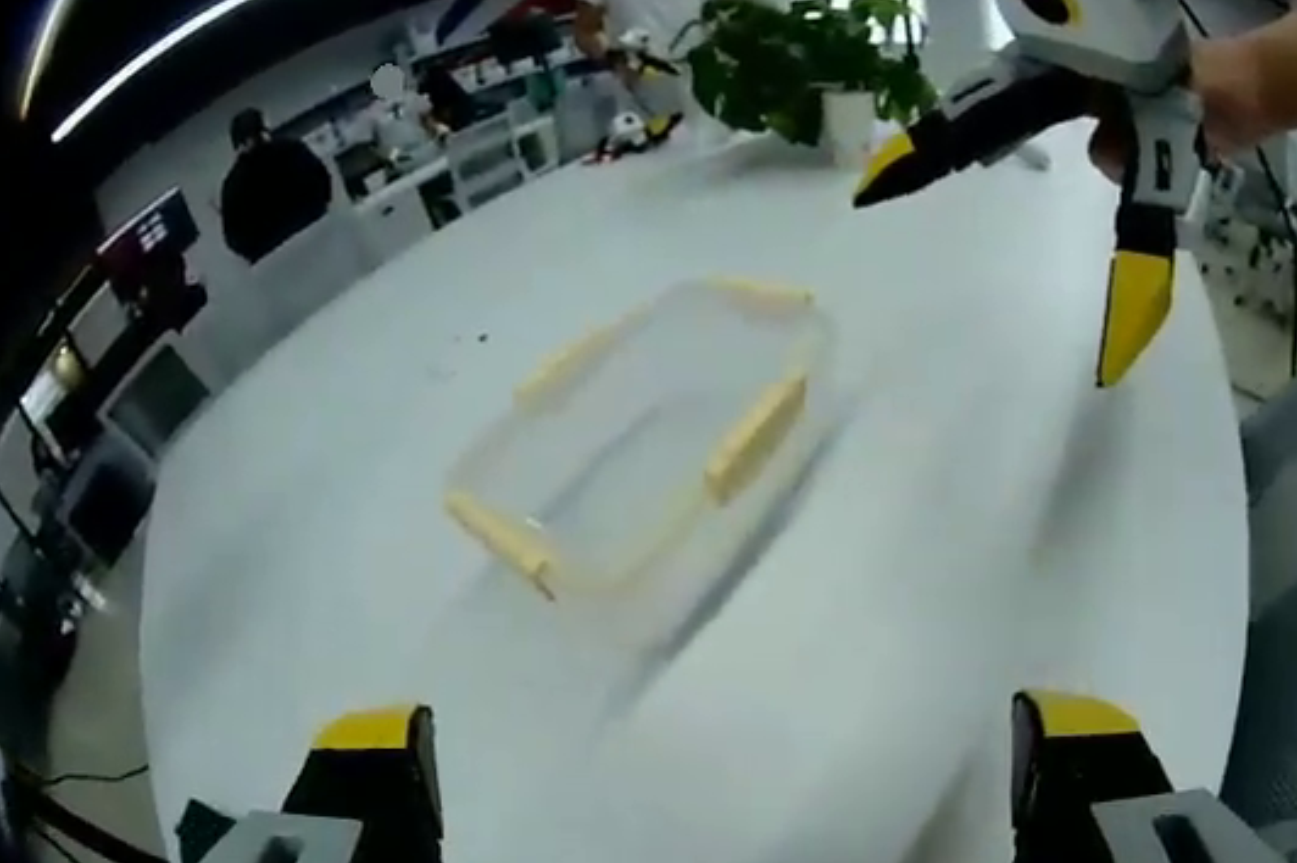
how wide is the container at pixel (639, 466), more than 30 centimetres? No
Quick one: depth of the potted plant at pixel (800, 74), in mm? ~533 millimetres
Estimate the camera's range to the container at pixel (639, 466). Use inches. ~11.1 inches
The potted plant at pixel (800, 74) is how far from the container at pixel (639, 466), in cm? ~59.4 centimetres
